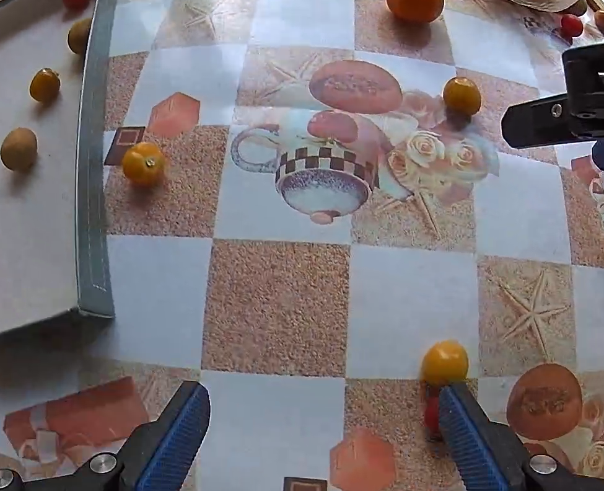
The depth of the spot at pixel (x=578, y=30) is 22.6 cm.
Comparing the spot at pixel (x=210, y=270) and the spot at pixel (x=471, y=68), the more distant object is the spot at pixel (x=471, y=68).
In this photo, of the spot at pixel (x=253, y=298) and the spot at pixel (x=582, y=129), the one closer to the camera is the spot at pixel (x=582, y=129).
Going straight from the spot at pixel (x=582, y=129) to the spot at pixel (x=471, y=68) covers 13.9 cm.
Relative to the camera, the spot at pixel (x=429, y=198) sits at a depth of 18.9 cm.
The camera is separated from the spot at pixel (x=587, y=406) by 15.6 cm.
